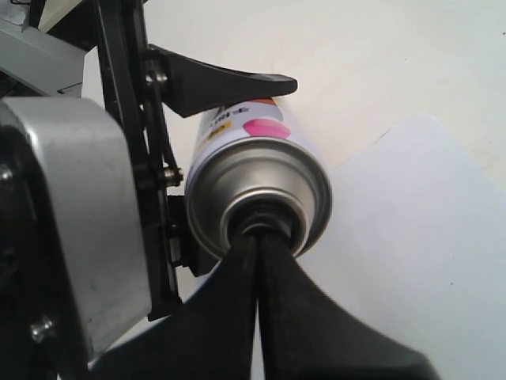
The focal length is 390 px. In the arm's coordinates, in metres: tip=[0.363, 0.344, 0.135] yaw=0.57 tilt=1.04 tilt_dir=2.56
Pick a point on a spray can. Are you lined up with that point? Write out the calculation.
Spray can: at (261, 178)
Spot straight below the gripper: (392, 345)
Gap right in the picture ≈ 0.005 m, after correcting for the viewing angle (in raw pixels, the point is left of the landing spot)
Gap up in the picture ≈ 0.034 m
Picture right, in the arm's axes = (cos(yaw), sin(yaw)) = (cos(0.57), sin(0.57)) = (0.842, 0.540)
Picture up, in the arm's axes = (-sin(yaw), cos(yaw)) = (-0.540, 0.842)
Move = gap right × picture right + gap up × picture up = 0.005 × (0.842, 0.540) + 0.034 × (-0.540, 0.842) = (-0.014, 0.031) m
Goal = tip + move = (0.363, 0.344) + (-0.014, 0.031) = (0.349, 0.375) m
Distance to move = √((-0.014)² + 0.031²) = 0.034 m
Lined up (within 0.02 m)? 0.034 ≥ 0.02, so no
